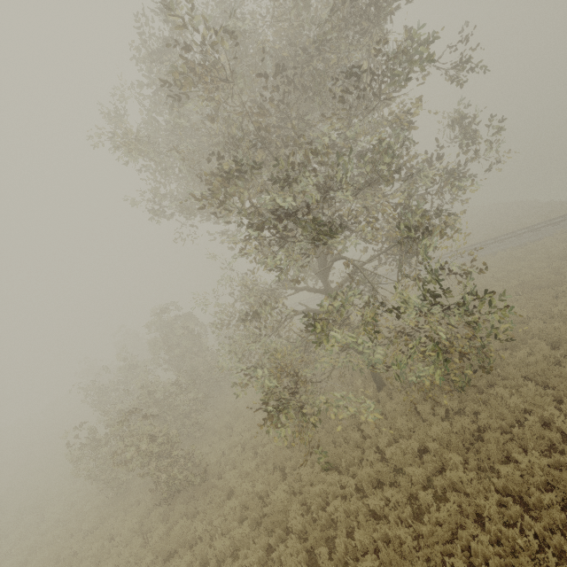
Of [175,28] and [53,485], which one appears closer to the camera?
[175,28]

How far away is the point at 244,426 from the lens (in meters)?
14.8

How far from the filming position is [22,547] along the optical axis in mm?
13078

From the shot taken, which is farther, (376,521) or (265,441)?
(265,441)

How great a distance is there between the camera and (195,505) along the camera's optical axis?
37.7ft

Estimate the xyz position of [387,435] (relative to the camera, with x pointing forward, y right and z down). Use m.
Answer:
(10.41, 3.82, 5.58)

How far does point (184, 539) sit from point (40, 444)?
2837 centimetres

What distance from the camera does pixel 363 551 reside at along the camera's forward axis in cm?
734

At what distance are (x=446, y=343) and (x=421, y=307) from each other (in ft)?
5.54

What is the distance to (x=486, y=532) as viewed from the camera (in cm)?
656

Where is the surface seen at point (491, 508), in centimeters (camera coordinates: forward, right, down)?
(687, 504, 544)

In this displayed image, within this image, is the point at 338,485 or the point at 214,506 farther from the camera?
the point at 214,506

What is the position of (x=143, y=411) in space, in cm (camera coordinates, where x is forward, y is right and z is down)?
(1553, -769, 701)

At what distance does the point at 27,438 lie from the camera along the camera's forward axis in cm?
3247

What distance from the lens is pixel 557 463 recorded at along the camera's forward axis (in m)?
7.30

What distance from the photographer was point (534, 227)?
975 inches

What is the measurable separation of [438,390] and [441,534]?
519cm

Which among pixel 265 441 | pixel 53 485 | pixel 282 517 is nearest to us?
pixel 282 517

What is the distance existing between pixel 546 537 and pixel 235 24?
14461mm

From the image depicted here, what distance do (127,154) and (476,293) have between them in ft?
34.1

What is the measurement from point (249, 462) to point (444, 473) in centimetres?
748

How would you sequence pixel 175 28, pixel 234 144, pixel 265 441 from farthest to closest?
pixel 265 441 → pixel 234 144 → pixel 175 28
